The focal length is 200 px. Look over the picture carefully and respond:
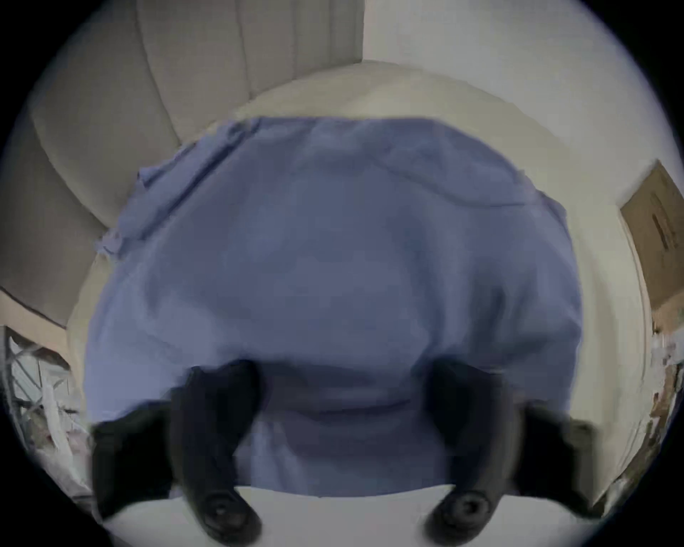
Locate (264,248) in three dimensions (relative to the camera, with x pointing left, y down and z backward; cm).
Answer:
(5.6, -1.9, -13.8)

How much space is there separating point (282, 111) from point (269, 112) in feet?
0.072

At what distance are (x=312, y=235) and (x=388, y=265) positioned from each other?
5.6 centimetres

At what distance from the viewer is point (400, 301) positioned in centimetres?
12.0

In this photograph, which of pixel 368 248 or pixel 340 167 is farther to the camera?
pixel 340 167

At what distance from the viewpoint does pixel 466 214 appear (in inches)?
5.41

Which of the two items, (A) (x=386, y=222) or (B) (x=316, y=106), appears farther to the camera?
(B) (x=316, y=106)

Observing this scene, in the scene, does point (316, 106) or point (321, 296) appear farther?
point (316, 106)

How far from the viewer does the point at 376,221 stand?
5.51 inches

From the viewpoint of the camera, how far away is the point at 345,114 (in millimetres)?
204

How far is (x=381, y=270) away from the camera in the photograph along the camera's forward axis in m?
0.128

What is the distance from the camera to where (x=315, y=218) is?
5.64 inches

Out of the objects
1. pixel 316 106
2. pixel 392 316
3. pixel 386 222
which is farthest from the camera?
pixel 316 106

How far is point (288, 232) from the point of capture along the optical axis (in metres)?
0.141

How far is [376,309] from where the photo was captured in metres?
0.120

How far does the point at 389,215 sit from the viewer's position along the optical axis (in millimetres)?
141

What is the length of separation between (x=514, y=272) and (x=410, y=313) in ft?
0.302

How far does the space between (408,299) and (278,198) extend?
12.3cm

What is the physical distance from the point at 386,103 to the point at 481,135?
14.9cm

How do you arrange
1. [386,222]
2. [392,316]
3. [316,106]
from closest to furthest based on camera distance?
[392,316]
[386,222]
[316,106]

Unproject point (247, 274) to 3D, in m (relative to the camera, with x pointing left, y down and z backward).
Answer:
(0.067, 0.000, -0.133)

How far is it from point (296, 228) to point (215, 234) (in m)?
0.071

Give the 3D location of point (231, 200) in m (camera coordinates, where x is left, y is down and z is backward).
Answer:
(0.097, -0.065, -0.153)
